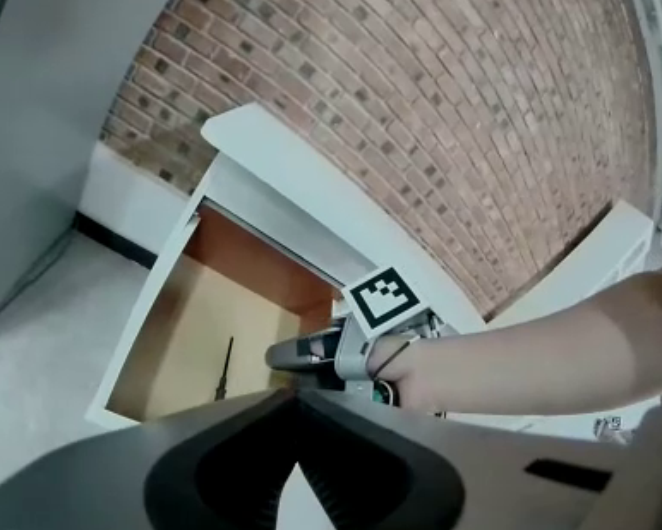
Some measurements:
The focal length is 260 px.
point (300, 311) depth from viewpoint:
20 inches.
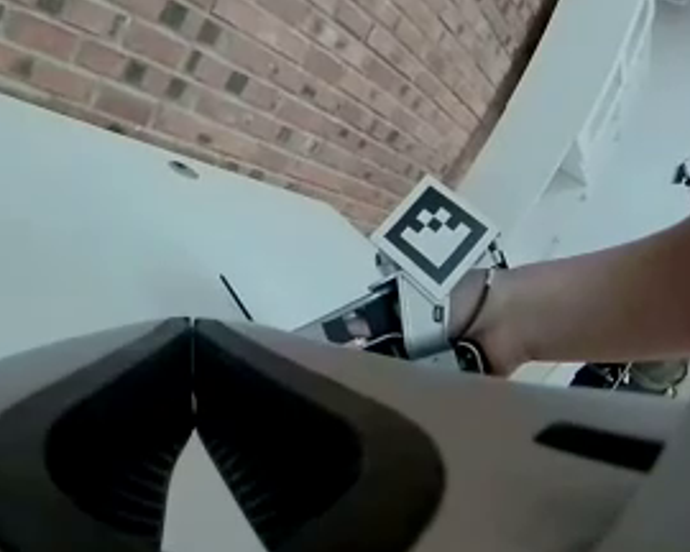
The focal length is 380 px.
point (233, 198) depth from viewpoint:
26 inches.
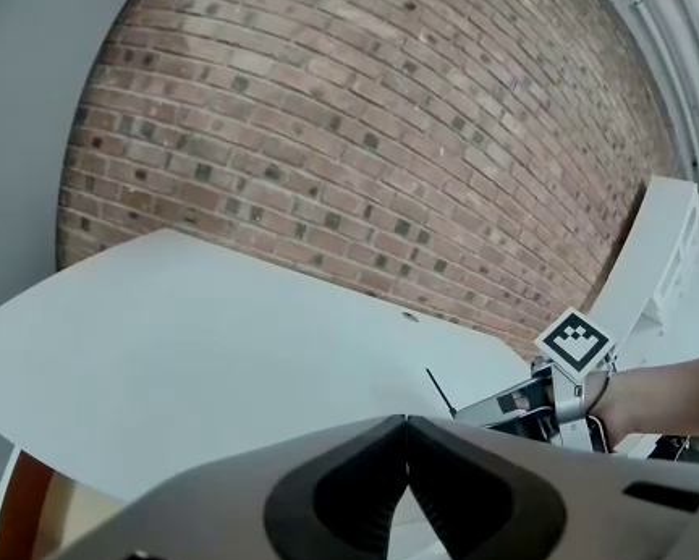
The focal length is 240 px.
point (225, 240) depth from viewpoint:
26 inches.
